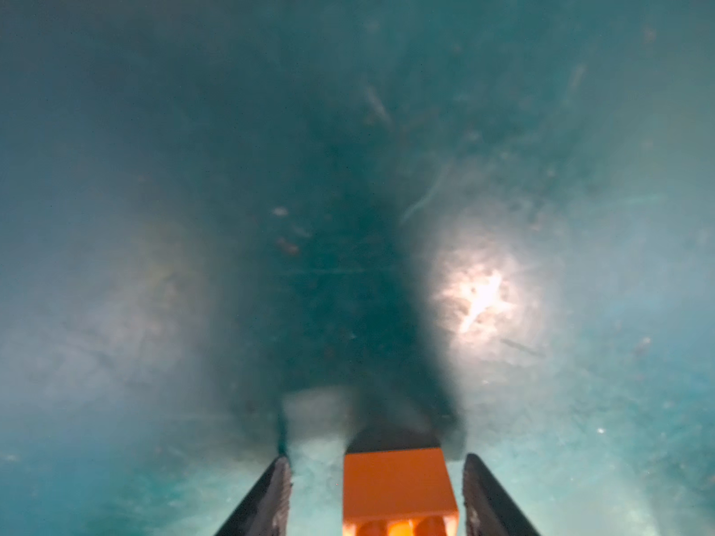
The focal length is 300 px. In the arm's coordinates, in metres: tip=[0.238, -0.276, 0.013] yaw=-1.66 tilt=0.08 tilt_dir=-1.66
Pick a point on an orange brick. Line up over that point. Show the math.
Orange brick: pixel (397, 492)
Going straight down, the gripper lands at: (377, 452)
Offset right in the image ≈ 0.005 m
Offset up in the image ≈ -0.001 m
Image right, in the arm's axes = (cos(yaw), sin(yaw)) = (cos(-1.66), sin(-1.66)) = (-0.089, -0.996)
Image up, in the arm's axes = (-sin(yaw), cos(yaw)) = (0.996, -0.089)
Move = offset right × image right + offset up × image up = 0.005 × (-0.089, -0.996) + (-0.001) × (0.996, -0.089) = (-0.001, -0.005) m
Target = tip + move = (0.238, -0.276) + (-0.001, -0.005) = (0.237, -0.281) m
Length of the move = √((-0.001)² + (-0.005)²) = 0.005 m
Lined up already (within 0.02 m)? 0.005 < 0.02, so yes
